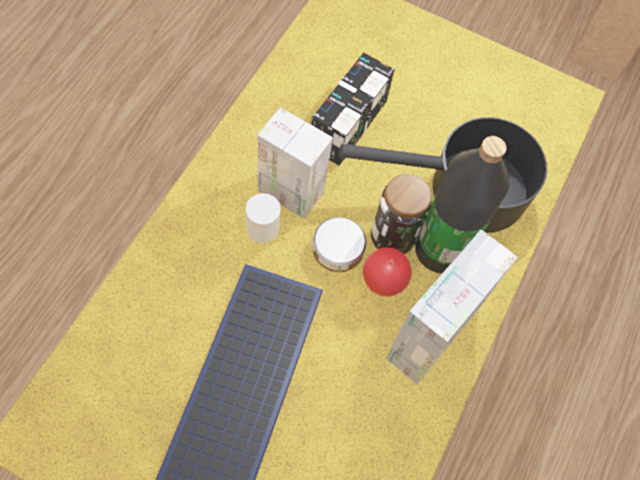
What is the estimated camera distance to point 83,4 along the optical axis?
2.440 metres

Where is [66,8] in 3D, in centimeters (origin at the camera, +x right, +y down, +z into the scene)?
(-81.3, -74.3, 242.8)

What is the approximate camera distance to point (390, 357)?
1.136 m

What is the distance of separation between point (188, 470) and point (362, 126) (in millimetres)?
621

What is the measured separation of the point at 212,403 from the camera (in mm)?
1089

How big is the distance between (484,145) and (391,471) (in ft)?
1.572

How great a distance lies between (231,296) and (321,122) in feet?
1.029

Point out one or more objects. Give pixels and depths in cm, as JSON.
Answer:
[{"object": "bottle", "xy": [463, 204], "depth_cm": 102.2}, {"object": "can", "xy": [339, 244], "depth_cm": 119.3}]

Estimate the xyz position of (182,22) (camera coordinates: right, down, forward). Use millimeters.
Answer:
(-443, -701, 2437)

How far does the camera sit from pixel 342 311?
118.2 centimetres

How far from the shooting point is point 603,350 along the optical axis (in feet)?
6.739

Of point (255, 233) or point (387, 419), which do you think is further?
point (255, 233)

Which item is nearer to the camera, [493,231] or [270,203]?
[270,203]

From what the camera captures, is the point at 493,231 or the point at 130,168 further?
the point at 130,168

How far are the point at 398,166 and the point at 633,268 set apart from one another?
1172mm

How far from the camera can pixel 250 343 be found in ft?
3.722

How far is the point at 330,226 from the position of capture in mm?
1206

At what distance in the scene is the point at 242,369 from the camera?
111.3 centimetres
